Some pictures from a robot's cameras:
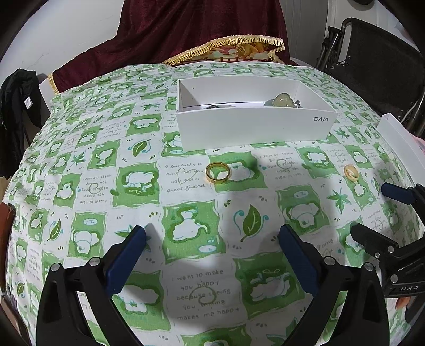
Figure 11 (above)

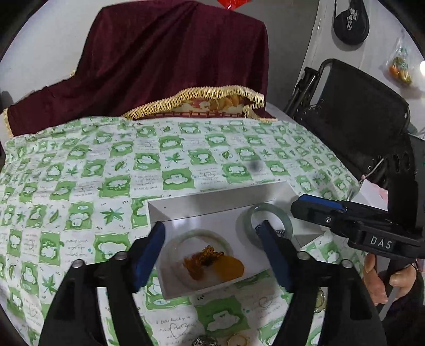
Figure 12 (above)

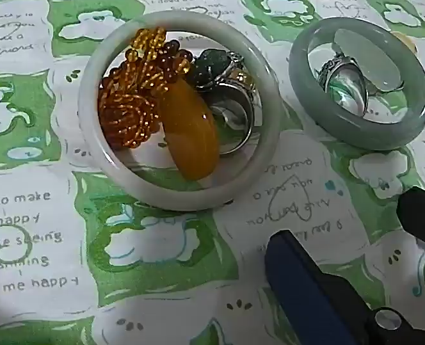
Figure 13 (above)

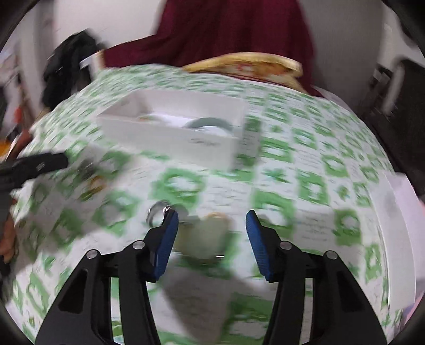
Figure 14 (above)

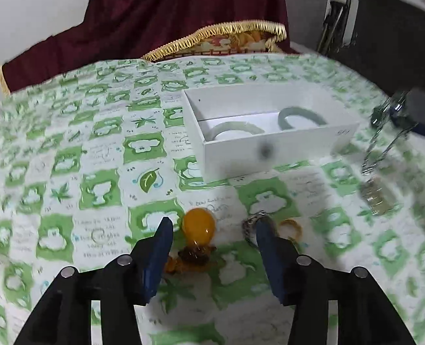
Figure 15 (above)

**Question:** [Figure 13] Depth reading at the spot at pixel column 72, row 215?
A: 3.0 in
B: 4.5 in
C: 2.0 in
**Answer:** B

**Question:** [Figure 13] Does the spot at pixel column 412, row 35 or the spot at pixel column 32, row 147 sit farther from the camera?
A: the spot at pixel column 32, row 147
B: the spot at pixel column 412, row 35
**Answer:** B

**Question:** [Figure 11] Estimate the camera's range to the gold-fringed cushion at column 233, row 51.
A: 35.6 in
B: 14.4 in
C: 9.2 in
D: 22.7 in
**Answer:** B

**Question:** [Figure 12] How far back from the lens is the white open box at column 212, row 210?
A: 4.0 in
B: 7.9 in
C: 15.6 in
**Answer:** B

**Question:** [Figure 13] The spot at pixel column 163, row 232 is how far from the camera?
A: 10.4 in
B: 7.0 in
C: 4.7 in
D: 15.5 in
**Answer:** C

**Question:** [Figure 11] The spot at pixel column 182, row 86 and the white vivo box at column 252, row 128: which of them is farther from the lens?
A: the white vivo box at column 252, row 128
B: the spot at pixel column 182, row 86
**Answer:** B

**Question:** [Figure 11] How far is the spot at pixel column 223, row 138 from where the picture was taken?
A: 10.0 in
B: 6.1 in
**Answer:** B

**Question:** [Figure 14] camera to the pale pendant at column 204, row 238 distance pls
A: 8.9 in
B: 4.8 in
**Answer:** B

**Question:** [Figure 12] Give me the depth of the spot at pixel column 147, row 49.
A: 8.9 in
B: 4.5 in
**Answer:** A

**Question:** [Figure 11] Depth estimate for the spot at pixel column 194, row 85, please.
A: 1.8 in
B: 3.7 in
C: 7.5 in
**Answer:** C

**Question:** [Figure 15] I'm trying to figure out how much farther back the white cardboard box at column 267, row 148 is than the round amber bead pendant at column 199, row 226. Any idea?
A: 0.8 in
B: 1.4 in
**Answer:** B

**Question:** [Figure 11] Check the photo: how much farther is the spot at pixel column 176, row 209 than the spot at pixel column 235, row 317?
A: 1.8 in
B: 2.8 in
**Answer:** A

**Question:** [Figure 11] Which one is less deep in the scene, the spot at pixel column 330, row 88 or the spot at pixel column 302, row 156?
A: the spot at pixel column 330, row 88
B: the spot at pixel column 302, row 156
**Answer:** B

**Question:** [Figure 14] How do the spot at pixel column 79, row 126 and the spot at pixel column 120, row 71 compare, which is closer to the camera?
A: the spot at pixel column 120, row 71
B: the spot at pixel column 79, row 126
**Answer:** B

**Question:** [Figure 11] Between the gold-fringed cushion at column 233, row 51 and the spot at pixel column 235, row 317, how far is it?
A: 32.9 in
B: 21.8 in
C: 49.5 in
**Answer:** B

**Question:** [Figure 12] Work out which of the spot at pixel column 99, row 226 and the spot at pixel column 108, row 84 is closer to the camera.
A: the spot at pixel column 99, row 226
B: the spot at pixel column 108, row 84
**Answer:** A

